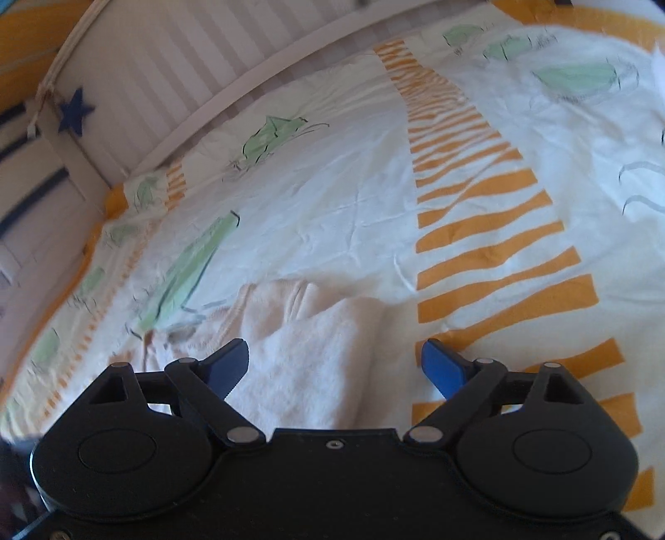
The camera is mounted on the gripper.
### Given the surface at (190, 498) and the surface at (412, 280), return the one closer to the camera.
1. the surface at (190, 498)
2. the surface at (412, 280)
1

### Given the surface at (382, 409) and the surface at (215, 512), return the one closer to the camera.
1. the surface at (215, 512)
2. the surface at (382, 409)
1

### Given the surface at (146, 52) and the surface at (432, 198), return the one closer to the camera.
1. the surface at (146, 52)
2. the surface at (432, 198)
2

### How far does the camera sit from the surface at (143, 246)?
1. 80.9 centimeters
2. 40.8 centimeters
1

